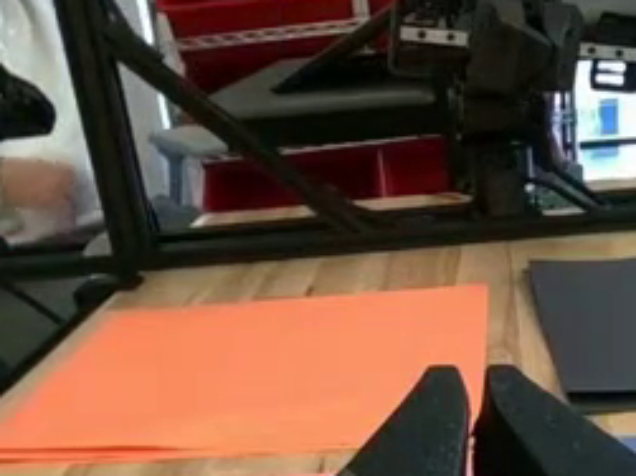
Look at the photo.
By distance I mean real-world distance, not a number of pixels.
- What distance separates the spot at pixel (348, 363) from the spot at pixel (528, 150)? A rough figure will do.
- Approx. 0.31 meters
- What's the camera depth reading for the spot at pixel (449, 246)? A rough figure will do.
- Approx. 0.74 meters
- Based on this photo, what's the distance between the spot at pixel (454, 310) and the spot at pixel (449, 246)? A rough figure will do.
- Approx. 0.15 meters
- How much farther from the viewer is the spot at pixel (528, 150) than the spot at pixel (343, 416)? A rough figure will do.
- Approx. 0.27 meters
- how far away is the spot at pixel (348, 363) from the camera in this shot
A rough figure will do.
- Approx. 0.54 meters
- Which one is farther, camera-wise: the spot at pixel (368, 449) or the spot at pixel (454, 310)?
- The spot at pixel (454, 310)
